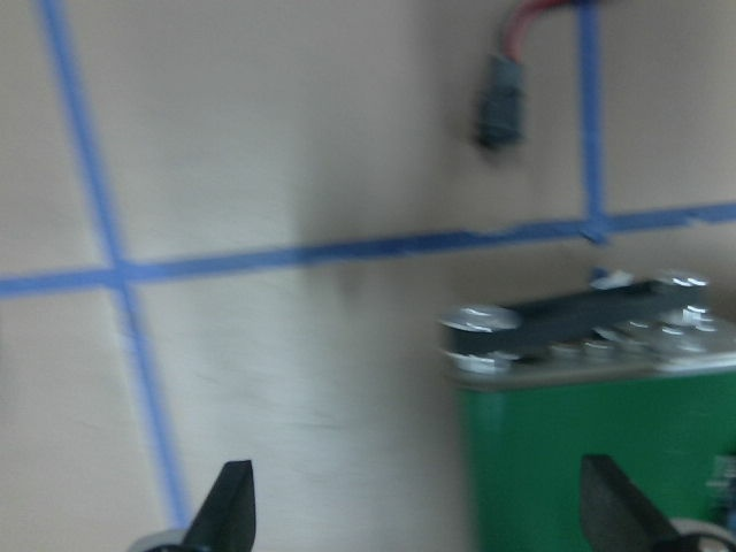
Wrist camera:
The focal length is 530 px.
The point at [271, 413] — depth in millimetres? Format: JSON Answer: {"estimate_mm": 284}
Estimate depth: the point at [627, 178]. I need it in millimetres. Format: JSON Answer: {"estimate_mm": 266}
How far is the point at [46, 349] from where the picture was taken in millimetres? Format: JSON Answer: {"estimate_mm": 269}
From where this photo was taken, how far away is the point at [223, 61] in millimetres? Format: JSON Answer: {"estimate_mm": 244}
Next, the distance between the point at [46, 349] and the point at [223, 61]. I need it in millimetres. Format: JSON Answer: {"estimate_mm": 168}
